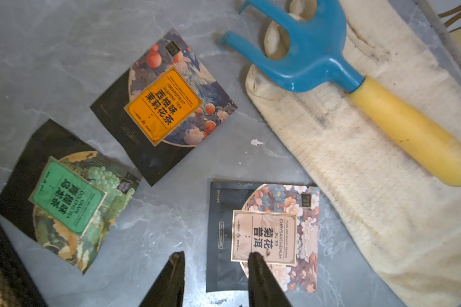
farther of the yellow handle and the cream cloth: the cream cloth
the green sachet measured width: 8.9 cm
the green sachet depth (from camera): 15.0 cm
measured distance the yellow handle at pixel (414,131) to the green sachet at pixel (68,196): 26.1 cm
